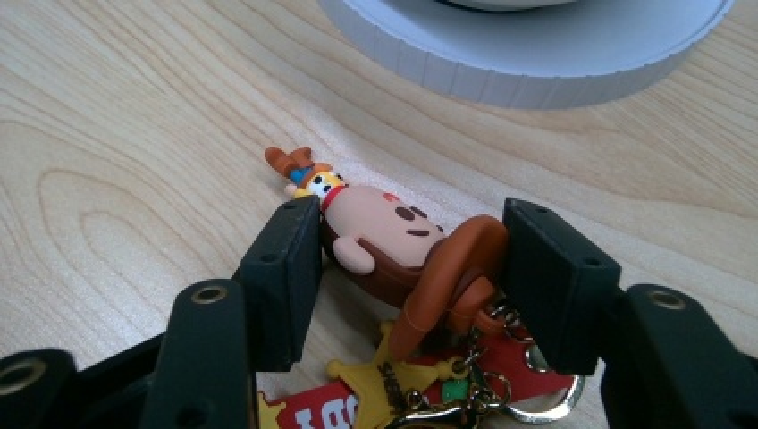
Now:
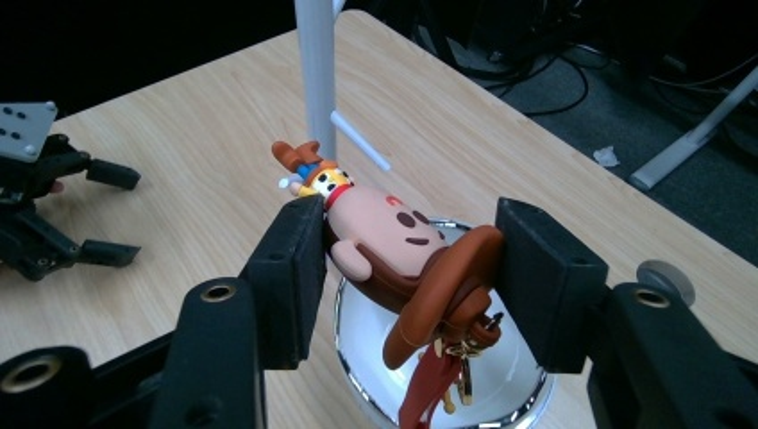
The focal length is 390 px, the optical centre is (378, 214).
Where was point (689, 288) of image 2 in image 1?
out of view
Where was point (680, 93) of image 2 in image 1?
out of view
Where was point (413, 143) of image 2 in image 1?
out of view
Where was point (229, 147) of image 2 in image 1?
out of view
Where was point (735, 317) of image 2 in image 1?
out of view
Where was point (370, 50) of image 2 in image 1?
out of view
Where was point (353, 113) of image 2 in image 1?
out of view
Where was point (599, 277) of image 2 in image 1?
on the gripper
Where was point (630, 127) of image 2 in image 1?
out of view
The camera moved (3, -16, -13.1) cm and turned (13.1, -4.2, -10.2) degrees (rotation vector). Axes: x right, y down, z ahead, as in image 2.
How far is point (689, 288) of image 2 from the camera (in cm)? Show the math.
Match in image 1: out of view, so can't triangulate
Estimated depth ≈ 35.0 cm
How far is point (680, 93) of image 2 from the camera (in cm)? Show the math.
Match in image 1: out of view, so can't triangulate
Estimated depth ≈ 154.6 cm
